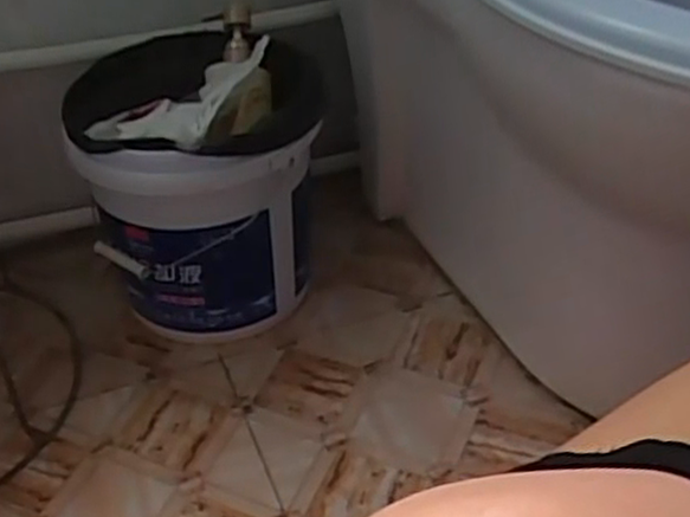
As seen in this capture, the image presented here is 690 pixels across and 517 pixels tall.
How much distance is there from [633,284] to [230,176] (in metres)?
0.351

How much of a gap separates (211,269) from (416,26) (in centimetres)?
30.2

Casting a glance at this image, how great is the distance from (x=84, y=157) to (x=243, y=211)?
16.1 cm

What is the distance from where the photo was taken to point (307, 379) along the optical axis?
34.53 inches

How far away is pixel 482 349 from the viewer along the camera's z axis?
91.8 centimetres

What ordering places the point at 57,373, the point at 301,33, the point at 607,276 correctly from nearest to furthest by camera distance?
the point at 607,276
the point at 57,373
the point at 301,33

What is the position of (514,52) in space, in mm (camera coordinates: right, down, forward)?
(119, -148, 632)

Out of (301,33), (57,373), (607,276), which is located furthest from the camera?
(301,33)

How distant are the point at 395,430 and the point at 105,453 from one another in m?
0.289

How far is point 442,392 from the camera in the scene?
870mm

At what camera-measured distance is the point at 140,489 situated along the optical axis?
0.767 metres

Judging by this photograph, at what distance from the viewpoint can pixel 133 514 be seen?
0.745 m

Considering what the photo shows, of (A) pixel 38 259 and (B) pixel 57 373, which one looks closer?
(B) pixel 57 373

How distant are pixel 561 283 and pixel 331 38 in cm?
40.4

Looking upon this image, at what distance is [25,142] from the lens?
3.041 feet

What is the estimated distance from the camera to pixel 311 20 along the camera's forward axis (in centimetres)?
98.7

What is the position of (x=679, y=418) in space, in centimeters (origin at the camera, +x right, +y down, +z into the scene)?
(14.4, 7.1, 39.1)

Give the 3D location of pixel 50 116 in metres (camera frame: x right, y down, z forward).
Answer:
(-0.334, -0.162, 0.909)

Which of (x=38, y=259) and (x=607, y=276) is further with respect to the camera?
(x=38, y=259)

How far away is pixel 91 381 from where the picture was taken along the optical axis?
34.29 inches

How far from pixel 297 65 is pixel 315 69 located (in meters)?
0.027

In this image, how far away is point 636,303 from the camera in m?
0.715

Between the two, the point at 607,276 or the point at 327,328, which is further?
the point at 327,328
